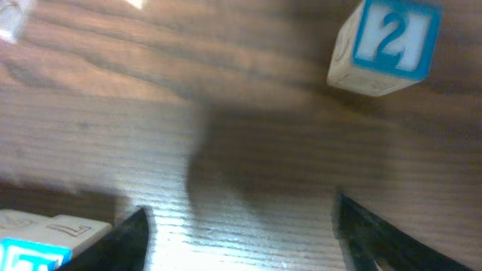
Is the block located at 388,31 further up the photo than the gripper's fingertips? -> Yes.
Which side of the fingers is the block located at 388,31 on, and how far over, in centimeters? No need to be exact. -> Measured left/right from the fingertips, the block located at 388,31 sits 6 centimeters to the right.
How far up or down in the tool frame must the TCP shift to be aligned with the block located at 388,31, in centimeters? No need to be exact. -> The up/down move of the end effector in its own frame that lines it up with the block located at 388,31 is 7 centimeters up.
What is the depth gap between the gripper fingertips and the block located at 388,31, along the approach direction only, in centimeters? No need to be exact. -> Measured along the approach axis, the fingertips are short of the block located at 388,31 by 3 centimeters.
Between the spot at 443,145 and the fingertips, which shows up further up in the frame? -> In the frame, the spot at 443,145 appears further up.
